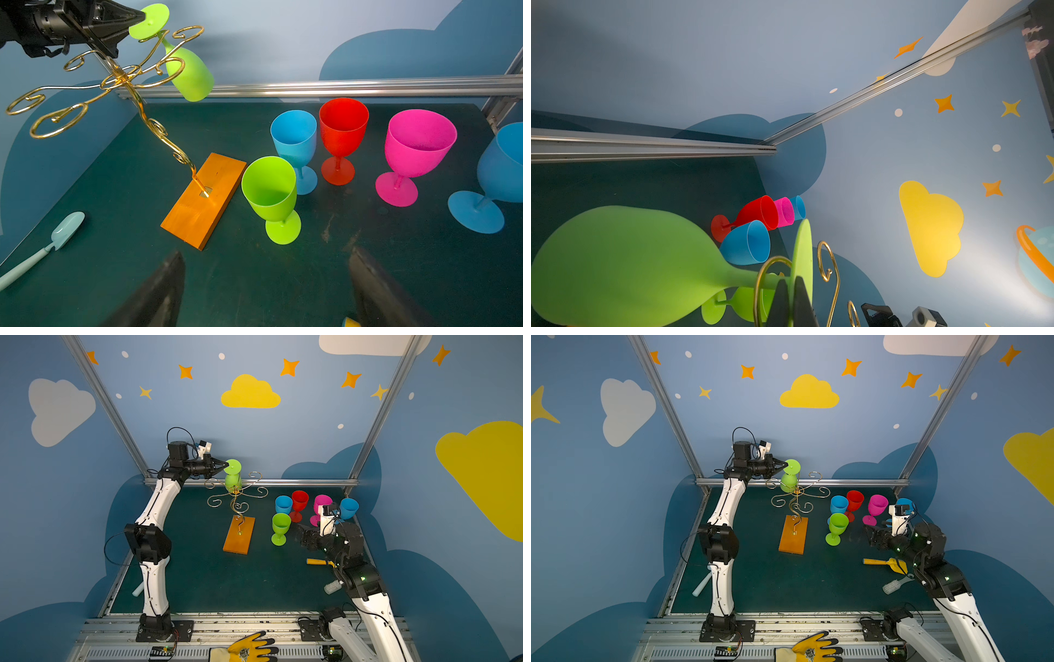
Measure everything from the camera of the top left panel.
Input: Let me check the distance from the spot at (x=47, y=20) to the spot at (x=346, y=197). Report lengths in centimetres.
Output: roughly 59.9 centimetres
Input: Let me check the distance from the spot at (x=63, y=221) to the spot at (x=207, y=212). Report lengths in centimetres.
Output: roughly 42.4 centimetres
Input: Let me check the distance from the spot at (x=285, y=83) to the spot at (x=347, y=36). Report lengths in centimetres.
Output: roughly 19.8 centimetres
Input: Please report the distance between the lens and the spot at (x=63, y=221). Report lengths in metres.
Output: roughly 0.565 metres
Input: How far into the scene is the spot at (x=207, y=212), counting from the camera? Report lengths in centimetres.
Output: roughly 47.3 centimetres
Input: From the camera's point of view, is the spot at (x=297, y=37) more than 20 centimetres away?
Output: yes
